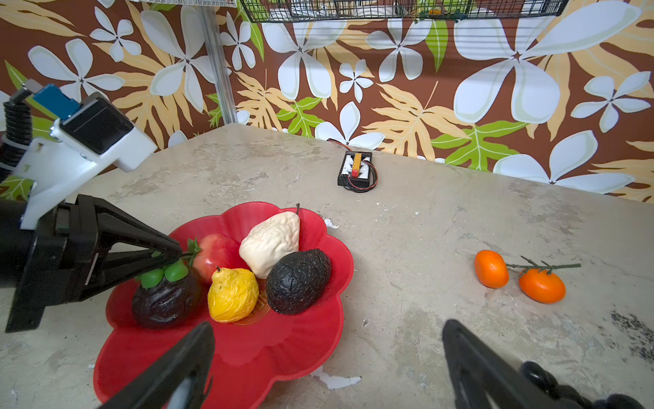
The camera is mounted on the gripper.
Prompt: Answer left or right: which side of the lemon is the hand on in the photo?
Response: right

Prompt: Is rightward gripper motion going to take it toward the red fruit bowl near [271, 347]? Write 1 for yes and 0 for no.
Response: 0

Prompt: For the avocado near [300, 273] to reach the red fruit bowl near [271, 347], which vertical direction in the image does it need to move?
Response: down

Prompt: With respect to the avocado near [300, 273], what is the relative position of the lemon near [232, 297] along the camera's left/right, up/down and forward/back axes? Use inches. Roughly is fine.
Response: 3 left / 1 down / 0 back

